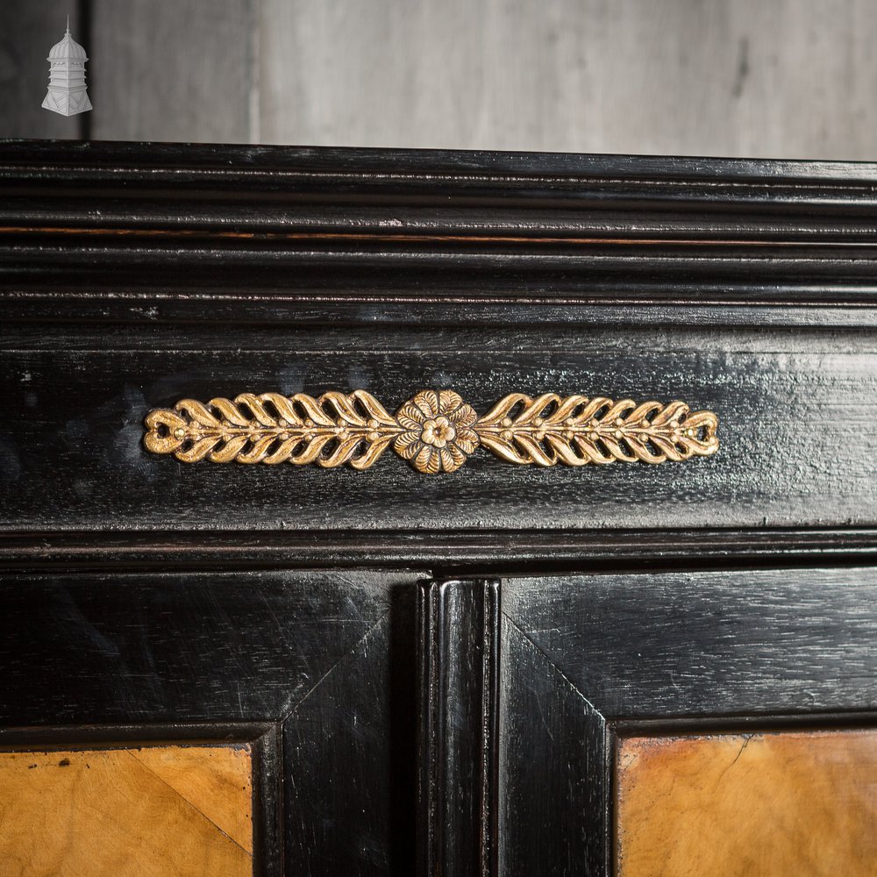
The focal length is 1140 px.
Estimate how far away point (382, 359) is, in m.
0.424
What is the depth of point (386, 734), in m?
0.430
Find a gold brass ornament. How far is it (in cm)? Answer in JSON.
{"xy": [429, 429], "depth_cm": 42.3}
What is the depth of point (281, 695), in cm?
42.6
